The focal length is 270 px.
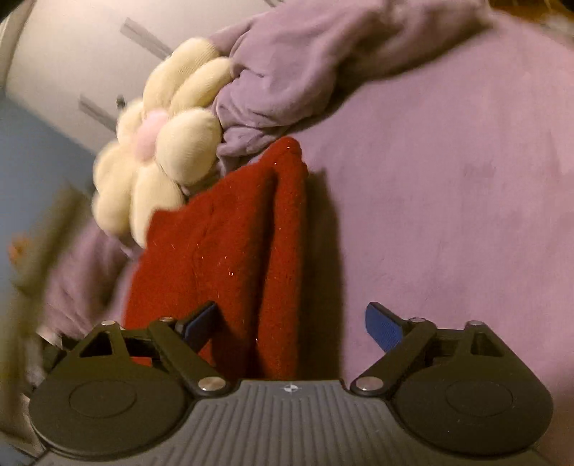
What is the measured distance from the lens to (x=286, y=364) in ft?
0.40

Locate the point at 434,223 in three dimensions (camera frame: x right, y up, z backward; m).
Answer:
(0.087, 0.012, -0.145)

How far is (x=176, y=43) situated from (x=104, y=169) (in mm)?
1469

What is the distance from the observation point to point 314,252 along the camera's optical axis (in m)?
0.21

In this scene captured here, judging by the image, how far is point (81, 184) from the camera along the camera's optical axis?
178.2 centimetres

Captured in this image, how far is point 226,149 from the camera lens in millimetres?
389

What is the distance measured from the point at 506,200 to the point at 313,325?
0.15 metres

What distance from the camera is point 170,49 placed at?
1.39 m

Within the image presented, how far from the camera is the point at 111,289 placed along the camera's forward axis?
2.453 feet

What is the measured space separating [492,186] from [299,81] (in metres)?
0.24

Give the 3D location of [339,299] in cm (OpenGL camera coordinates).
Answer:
(3.2, -3.6, -17.1)

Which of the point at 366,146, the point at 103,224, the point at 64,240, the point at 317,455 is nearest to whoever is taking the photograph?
the point at 317,455

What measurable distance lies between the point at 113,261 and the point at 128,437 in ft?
2.66

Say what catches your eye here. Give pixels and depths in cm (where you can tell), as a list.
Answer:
- purple sheet (448, 197): 14.5 cm
- crumpled purple blanket (287, 79): 27.8 cm
- garment (237, 258)
- cream flower-shaped cushion (158, 158): 47.4 cm

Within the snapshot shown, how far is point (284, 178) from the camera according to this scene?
0.611 ft

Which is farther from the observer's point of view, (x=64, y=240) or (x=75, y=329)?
(x=64, y=240)

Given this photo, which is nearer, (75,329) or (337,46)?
(337,46)

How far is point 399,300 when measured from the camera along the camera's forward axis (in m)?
0.14
